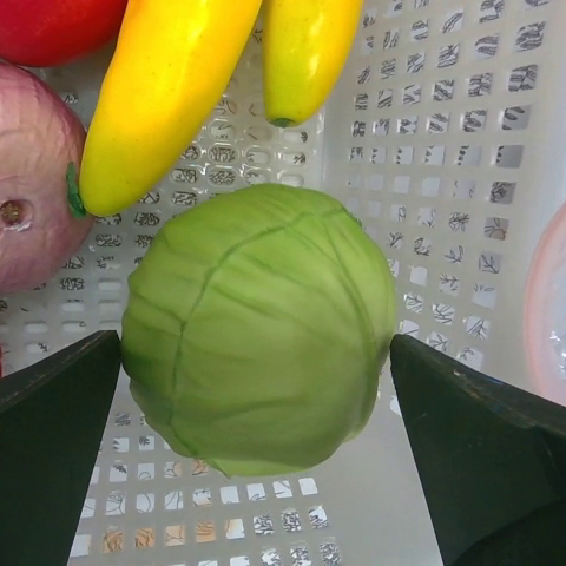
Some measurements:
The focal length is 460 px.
Operator: Could the gripper sweep through the whole left half of the photo and hit the part of the white basket at pixel column 465, row 120?
Robot: no
Operator: Suppose another picture is butted against this photo's left edge. Is the banana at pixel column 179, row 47 nearer that shared border than the opposite edge?
Robot: yes
